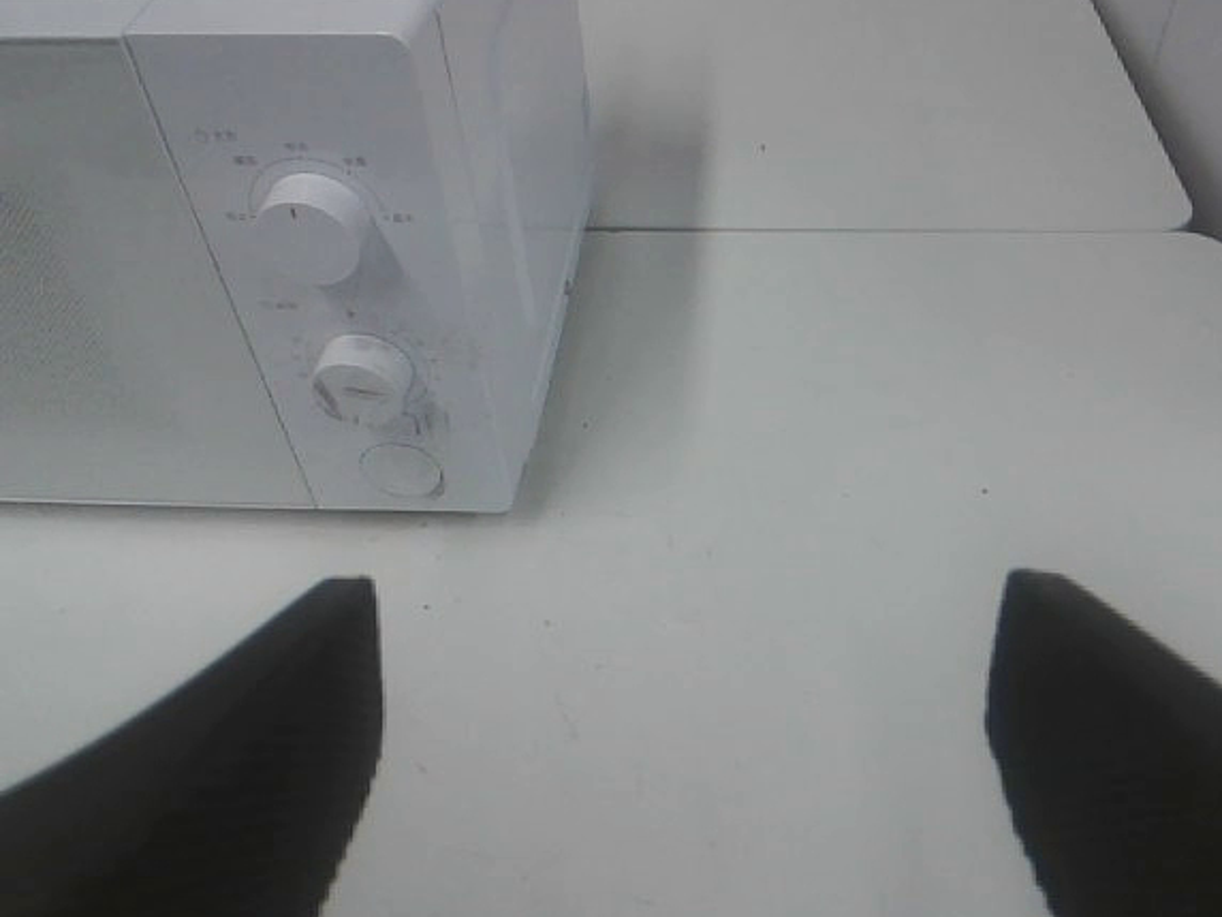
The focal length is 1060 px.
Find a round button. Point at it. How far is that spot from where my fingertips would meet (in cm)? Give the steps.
Where the fingertips would meet: pixel (684, 649), depth ≈ 12.0 cm
Round button: pixel (400, 469), depth ≈ 48.1 cm
Forward = object depth - fingertip depth = 48.1 - 12.0 = 36.1 cm
Right of the fingertips ≈ -12.7 cm
Down from the fingertips ≈ 1.2 cm
Straight-line distance = sqrt(forward^2 + right^2 + down^2) = sqrt(36.1^2 + (-12.7)^2 + 1.2^2) = 38.3 cm
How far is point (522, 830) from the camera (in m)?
0.406
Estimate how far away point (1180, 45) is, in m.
0.762
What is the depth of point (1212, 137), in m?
0.717
